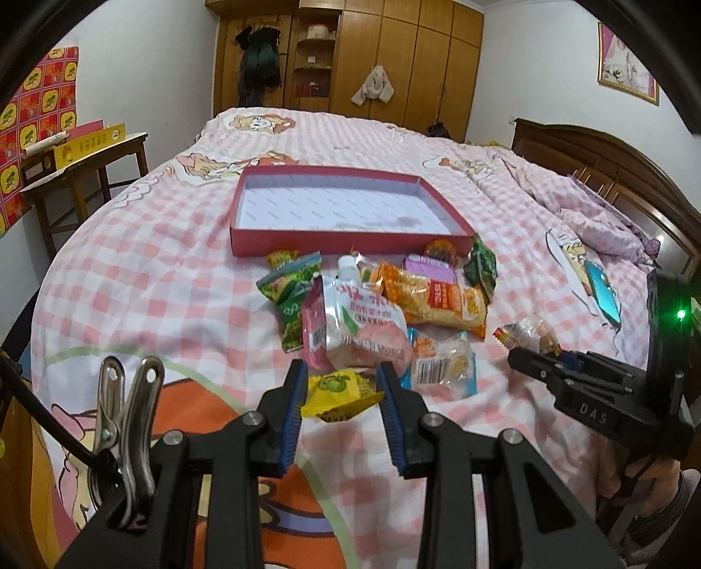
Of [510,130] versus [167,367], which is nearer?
[167,367]

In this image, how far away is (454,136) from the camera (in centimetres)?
249.9

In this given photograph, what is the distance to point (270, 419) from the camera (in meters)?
0.080

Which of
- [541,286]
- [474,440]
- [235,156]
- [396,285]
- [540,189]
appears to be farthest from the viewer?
[540,189]

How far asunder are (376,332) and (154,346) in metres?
0.166

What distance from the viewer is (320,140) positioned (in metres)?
0.786

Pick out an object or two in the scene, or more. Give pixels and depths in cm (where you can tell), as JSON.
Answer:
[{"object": "wooden side table", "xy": [83, 175]}, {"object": "shallow pink box", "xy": [271, 245], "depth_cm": 24.4}, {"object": "orange noodle pack", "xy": [437, 298], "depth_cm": 21.3}, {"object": "blue-edged clear packet", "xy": [442, 363]}, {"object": "yellow packet", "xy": [341, 394], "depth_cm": 10.5}]

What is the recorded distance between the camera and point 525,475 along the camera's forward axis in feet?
0.161

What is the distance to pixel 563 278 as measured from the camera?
29.9 cm

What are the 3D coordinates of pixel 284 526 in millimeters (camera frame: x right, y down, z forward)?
(-27, 113, 96)

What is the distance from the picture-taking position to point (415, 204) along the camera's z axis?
385 millimetres

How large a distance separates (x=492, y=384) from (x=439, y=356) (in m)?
0.061

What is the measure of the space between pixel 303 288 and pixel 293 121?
996mm

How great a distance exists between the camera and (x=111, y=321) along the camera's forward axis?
0.552 ft

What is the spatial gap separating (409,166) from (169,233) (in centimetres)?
64.6

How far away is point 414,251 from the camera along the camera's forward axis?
11.24 inches

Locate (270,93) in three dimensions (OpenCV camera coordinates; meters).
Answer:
(-0.827, -2.486, 2.451)

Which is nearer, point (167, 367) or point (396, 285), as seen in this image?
point (167, 367)
